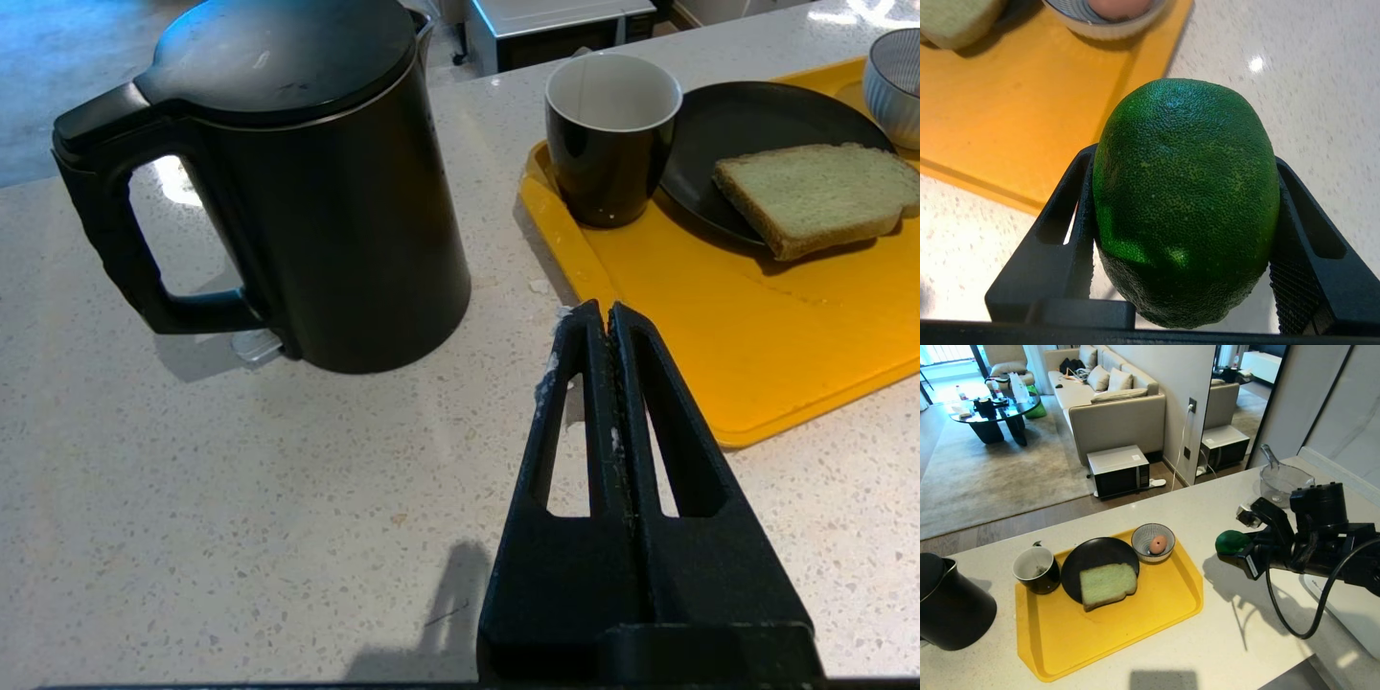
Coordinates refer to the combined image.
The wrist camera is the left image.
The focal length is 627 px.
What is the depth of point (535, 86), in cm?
58.3
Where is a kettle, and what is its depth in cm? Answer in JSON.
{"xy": [317, 182], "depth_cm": 28.3}
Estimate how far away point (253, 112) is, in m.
0.254
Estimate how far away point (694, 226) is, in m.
0.477
